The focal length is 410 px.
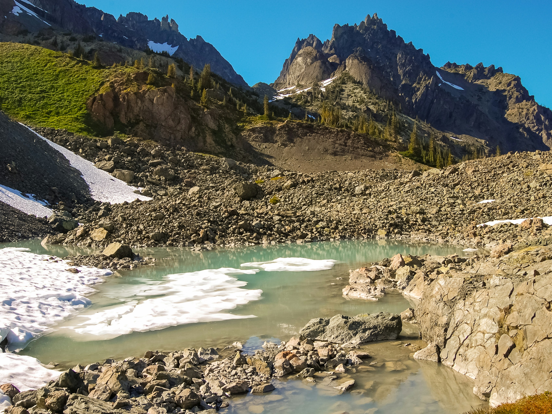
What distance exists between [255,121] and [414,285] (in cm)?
6751

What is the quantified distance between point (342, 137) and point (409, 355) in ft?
232

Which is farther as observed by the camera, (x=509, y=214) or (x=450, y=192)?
(x=450, y=192)

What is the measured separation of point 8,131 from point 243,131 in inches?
1532

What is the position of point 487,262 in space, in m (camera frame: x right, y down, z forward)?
(7.04, 1.86, 13.33)

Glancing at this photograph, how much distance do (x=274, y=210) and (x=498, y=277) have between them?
26100 millimetres

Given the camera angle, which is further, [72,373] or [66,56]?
[66,56]

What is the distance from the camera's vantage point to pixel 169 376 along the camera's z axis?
7266mm

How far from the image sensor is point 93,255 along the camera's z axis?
2209 cm

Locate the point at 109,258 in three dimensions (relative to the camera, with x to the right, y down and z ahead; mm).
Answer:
(-8829, 2721, 21734)

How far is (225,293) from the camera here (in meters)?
15.1

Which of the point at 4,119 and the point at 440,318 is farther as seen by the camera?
the point at 4,119

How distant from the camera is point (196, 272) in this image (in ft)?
62.3

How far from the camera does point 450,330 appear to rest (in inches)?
324

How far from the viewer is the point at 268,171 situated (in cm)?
5519

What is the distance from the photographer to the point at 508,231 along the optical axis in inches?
1022

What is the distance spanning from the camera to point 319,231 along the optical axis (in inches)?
1223

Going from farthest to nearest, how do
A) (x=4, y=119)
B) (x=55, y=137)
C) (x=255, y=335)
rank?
(x=55, y=137) > (x=4, y=119) > (x=255, y=335)

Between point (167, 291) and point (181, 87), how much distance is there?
67.7 meters

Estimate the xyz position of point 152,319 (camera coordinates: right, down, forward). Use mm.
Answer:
(-3549, 3248, 11800)

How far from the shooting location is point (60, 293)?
1381 centimetres

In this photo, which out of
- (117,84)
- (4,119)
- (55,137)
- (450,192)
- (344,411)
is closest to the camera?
(344,411)

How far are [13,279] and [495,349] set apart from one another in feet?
50.2
